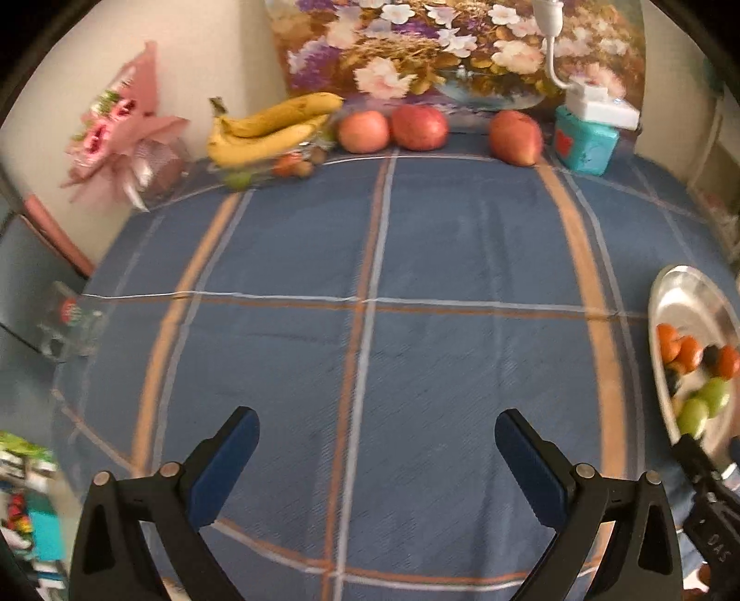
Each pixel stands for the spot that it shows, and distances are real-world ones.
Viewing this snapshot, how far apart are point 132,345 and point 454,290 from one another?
0.385 meters

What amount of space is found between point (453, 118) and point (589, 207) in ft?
0.779

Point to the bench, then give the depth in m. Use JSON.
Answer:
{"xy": [463, 241], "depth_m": 0.251}

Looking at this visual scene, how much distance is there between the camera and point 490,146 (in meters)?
0.303

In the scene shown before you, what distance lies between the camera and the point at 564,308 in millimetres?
206

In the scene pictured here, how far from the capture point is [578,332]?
194 millimetres

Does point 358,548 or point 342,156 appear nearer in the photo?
point 358,548

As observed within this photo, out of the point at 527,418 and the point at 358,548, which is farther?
the point at 527,418

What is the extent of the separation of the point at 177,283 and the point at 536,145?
0.486m

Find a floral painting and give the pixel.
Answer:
(440,46)

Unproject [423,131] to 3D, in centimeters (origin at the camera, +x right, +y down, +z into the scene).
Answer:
(6.4, -24.9, 30.2)

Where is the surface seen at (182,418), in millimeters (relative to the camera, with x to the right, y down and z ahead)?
(-181, 89, 215)

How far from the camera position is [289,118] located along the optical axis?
299 millimetres

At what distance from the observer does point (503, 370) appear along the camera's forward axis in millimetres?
195

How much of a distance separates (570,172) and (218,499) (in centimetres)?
46.9

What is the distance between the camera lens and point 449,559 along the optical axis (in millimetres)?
139

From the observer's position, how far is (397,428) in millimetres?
189

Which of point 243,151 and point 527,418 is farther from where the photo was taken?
point 243,151

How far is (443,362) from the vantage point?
8.08 inches

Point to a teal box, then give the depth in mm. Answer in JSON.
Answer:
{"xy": [585, 146], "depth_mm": 243}
